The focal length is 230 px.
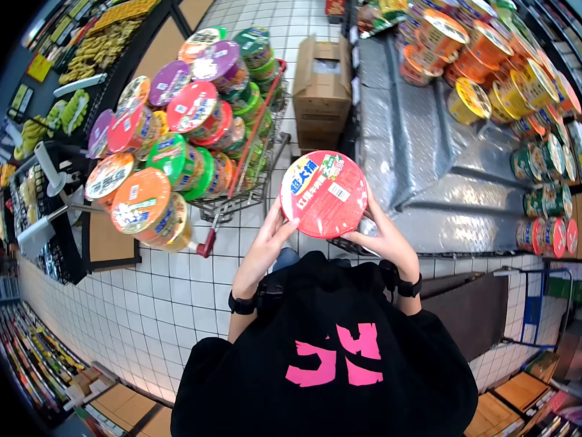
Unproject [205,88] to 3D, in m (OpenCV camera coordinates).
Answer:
(-0.226, -0.324, 0.469)

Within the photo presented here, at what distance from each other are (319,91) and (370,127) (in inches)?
9.43

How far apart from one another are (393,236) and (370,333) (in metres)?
0.163

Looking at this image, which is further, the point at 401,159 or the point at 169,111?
the point at 401,159

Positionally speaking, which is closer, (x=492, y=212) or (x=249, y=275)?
(x=249, y=275)

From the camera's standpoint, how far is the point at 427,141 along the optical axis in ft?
1.914

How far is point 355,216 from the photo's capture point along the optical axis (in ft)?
1.196

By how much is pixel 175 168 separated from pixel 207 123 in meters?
0.131

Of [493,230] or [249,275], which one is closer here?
[249,275]

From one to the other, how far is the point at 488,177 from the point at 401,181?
0.360 meters

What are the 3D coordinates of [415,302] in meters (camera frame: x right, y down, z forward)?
(0.234, 0.163, 0.357)

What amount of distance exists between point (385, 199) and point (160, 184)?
574mm

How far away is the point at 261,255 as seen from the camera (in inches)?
13.05

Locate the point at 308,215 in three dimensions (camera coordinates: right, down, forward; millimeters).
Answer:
(29, -6, 378)

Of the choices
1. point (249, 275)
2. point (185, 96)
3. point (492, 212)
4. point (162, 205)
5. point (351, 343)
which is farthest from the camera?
point (492, 212)

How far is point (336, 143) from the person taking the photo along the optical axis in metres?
1.148

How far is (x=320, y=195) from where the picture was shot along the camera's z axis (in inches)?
14.74

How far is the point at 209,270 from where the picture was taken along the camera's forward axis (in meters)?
1.563

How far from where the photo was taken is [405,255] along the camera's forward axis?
339mm

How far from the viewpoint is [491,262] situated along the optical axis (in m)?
1.376

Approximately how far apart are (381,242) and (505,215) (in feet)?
2.343

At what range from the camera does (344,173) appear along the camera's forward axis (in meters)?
0.369

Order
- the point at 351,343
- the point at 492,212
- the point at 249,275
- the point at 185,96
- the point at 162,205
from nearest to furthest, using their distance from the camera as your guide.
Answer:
the point at 351,343 → the point at 249,275 → the point at 162,205 → the point at 185,96 → the point at 492,212
